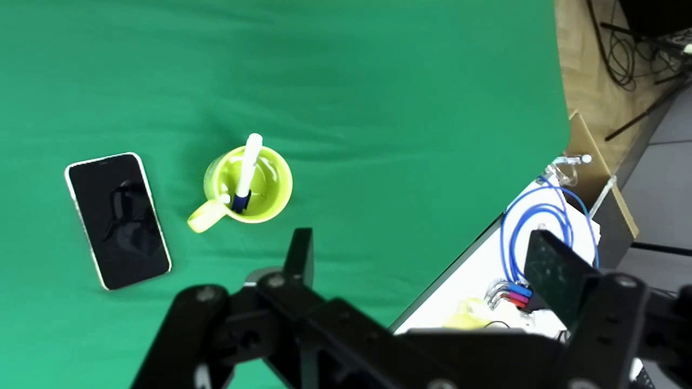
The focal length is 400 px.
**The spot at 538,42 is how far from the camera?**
78.3 centimetres

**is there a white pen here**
yes

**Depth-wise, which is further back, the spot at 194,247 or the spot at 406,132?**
the spot at 406,132

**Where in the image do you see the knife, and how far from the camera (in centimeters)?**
can't see any knife

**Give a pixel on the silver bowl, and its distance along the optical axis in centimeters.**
not found

